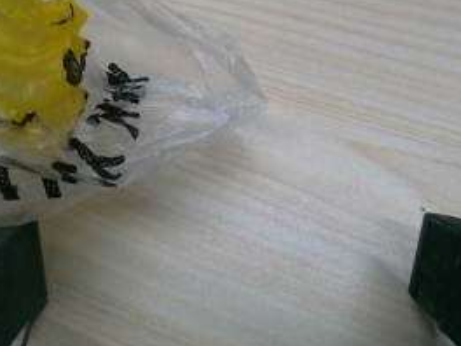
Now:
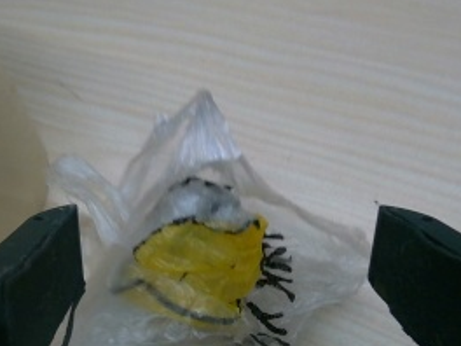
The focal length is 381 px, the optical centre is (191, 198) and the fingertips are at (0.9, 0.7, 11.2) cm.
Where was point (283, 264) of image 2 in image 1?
[129, 94]
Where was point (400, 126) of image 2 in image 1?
out of view
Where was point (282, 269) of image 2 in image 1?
[125, 100]
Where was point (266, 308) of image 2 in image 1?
[98, 149]
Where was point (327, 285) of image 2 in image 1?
[195, 133]
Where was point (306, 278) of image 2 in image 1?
[161, 116]
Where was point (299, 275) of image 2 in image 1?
[150, 109]
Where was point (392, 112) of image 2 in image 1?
out of view
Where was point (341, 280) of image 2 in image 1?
[218, 132]
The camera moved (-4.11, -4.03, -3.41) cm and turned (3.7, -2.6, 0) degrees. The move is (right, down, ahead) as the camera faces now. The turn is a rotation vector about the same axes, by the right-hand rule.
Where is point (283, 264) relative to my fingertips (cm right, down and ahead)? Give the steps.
Same point in image 1: (129, 94)
Lens distortion: small
Without the rotation = (129, 94) rotated by (-3.7, 2.6, 0) degrees = (147, 121)
Disparity in y = 121 − 264 = -143 px
Pixels from centre = 121 − 198 = -77 px
Depth = (focal length × move down − pixels from centre × move ahead) ÷ disparity = (381 × (-4.03) − (-77) × (-3.41)) ÷ (-143) = (-1535.43 − 262.57) ÷ (-143) = -1798 ÷ (-143) = 12.6 cm
Right of the camera = (x − centre x) × depth ÷ focal length = (283 − 191) × 12.6 ÷ 381 = 3.0 cm
Down from the camera = (y − centre y) × depth ÷ focal length = (264 − 198) × 12.6 ÷ 381 = 2.2 cm
From the fingertips = (right, down, depth) − fingertips = (3.0, 2.2, 12.6) − (0.9, 0.7, 11.2) = (2.1, 1.5, 1.4) cm
If I closed now, would that point be between the fingertips? no
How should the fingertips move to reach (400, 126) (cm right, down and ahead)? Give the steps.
Same point in image 1: out of view, so can't triangulate
Estimated depth ≈ 19.1 cm
Right of the camera = (x − centre x) × depth ÷ focal length = (400 − 191) × 19.1 ÷ 381 = 10.5 cm
Down from the camera = (y − centre y) × depth ÷ focal length = (126 − 198) × 19.1 ÷ 381 = -3.6 cm
From the fingertips = (right, down, depth) − fingertips = (10.5, -3.6, 19.1) − (0.9, 0.7, 11.2) = (9.6, -4.3, 7.9) cm
If I closed now, would that point be between the fingertips? no
